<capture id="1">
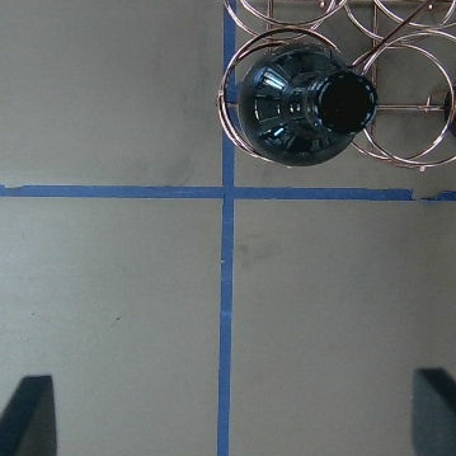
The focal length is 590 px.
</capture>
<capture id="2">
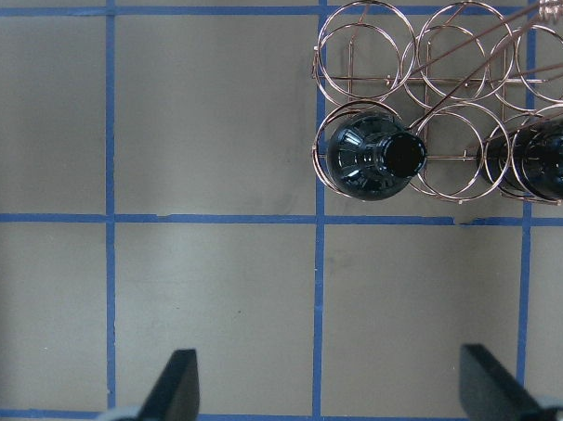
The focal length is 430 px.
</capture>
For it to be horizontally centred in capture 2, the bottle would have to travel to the left.
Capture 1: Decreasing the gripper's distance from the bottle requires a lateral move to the right.
